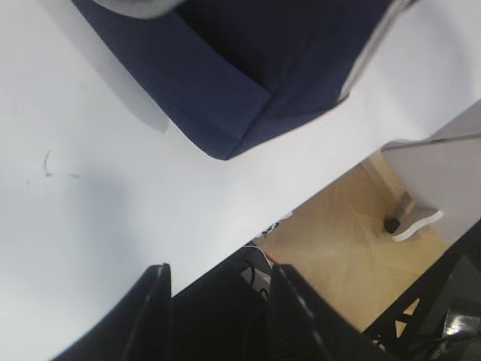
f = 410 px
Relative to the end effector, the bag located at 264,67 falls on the right.
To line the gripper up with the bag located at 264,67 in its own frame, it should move 1 inch to the right and 2 inches up.
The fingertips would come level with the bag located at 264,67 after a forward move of 5 inches.
